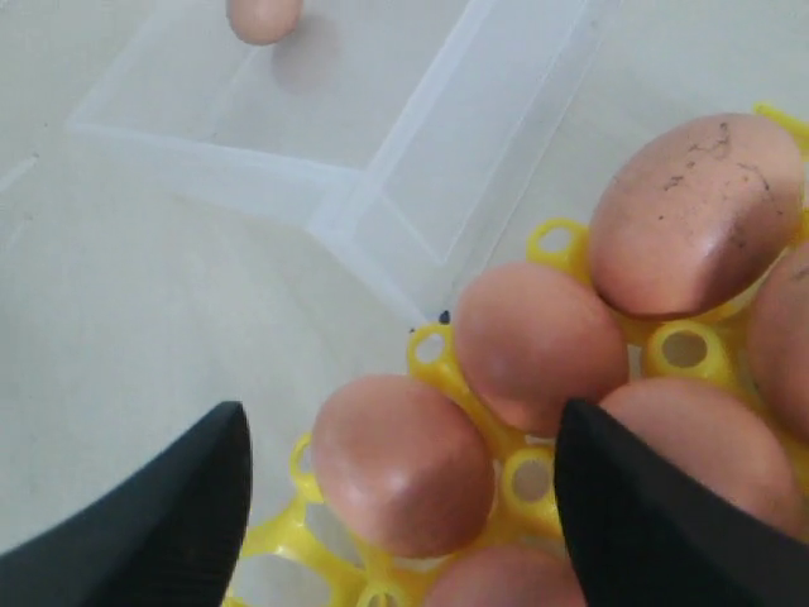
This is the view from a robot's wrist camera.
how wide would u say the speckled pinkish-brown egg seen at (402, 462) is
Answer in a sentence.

I'd say 4.9 cm.

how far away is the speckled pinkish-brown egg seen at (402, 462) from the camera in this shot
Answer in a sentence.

I'd say 15.0 cm.

